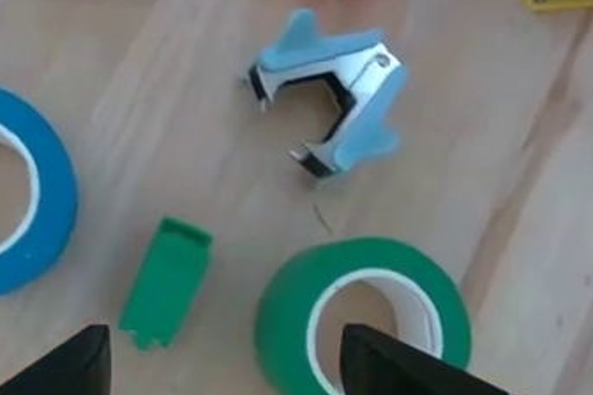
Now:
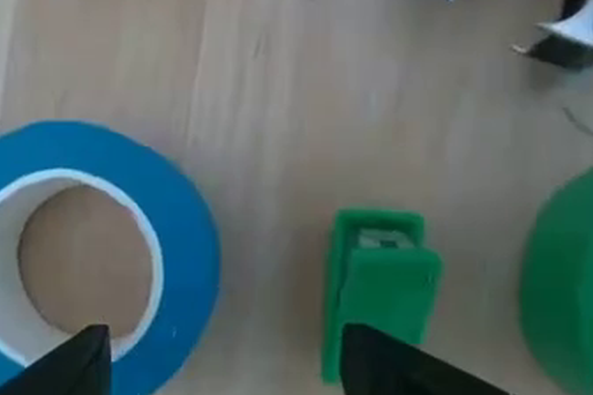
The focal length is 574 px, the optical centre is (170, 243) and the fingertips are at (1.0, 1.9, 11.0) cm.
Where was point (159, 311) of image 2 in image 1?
[21, 239]
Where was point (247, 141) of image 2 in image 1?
[121, 154]
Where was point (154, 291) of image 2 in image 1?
[25, 222]
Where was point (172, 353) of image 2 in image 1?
[23, 270]
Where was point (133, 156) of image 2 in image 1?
[43, 129]
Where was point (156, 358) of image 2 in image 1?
[9, 269]
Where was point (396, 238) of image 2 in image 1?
[191, 242]
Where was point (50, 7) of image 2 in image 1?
[16, 12]
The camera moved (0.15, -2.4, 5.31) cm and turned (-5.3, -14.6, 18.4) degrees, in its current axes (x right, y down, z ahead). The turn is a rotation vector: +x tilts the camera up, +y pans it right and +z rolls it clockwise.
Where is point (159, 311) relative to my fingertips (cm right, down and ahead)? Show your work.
Match in image 1: (21, 239)
Lens distortion: small
Without the rotation = (21, 239) rotated by (5.3, 14.6, -18.4) degrees = (166, 210)
Shift in y = 210 - 311 = -101 px
Pixels from centre = 210 - 243 = -33 px
Depth = (focal length * move down - pixels from centre * move ahead) / shift = (574 * (-2.4) - (-33) * 5.31) / (-101) = (-1377.6 - (-175.23)) / (-101) = -1202.37 / (-101) = 11.9 cm
Right of the camera = (x - centre x) * depth / focal length = (159 - 170) * 11.9 / 574 = -0.2 cm
Down from the camera = (y - centre y) * depth / focal length = (311 - 243) * 11.9 / 574 = 1.4 cm
From the fingertips = (right, down, depth) - fingertips = (-0.2, 1.4, 11.9) - (1.0, 1.9, 11.0) = (-1.2, -0.5, 0.9) cm
Between the fingers? maybe
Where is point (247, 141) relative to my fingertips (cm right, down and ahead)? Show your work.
Match in image 1: (121, 154)
Lens distortion: small
Without the rotation = (121, 154) rotated by (5.3, 14.6, -18.4) degrees = (231, 96)
Shift in y = 96 - 141 = -45 px
Pixels from centre = 96 - 243 = -147 px
Depth = (focal length * move down - pixels from centre * move ahead) / shift = (574 * (-2.4) - (-147) * 5.31) / (-45) = (-1377.6 - (-780.57)) / (-45) = -597.03 / (-45) = 13.3 cm
Right of the camera = (x - centre x) * depth / focal length = (247 - 170) * 13.3 / 574 = 1.8 cm
Down from the camera = (y - centre y) * depth / focal length = (141 - 243) * 13.3 / 574 = -2.4 cm
From the fingertips = (right, down, depth) - fingertips = (1.8, -2.4, 13.3) - (1.0, 1.9, 11.0) = (0.8, -4.3, 2.3) cm
Between the fingers? no
